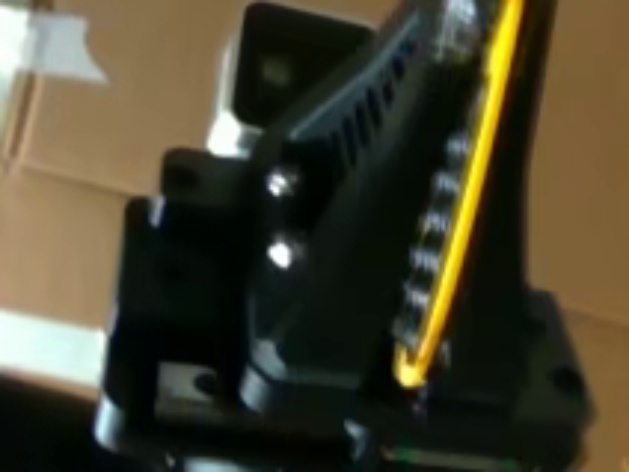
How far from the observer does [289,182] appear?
191mm

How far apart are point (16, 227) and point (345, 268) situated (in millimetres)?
709

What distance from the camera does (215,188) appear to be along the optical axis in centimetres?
20.8

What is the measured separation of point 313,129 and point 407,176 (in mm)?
39

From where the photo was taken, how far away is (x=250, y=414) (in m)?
0.182

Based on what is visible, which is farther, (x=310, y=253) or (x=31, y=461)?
(x=31, y=461)

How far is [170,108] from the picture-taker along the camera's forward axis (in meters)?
0.809

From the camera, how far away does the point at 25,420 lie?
9.54 inches

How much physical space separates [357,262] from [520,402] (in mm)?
45

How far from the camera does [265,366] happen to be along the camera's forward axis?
0.170 m

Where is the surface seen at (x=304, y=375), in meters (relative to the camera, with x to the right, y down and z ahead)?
(-0.002, 0.024, 0.169)

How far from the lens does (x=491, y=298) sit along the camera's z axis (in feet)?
0.552

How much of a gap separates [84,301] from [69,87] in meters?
0.181

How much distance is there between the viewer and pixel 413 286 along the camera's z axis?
166mm

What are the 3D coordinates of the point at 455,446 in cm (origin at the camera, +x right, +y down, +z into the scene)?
(2.7, 4.0, 18.4)

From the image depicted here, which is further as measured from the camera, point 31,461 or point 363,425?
point 31,461

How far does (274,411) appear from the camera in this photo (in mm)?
174

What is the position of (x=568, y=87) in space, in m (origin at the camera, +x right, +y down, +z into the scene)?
(0.215, -0.125, 0.810)

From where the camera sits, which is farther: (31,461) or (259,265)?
(31,461)

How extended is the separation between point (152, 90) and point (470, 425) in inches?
26.28

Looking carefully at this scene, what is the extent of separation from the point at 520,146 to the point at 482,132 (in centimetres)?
1.0
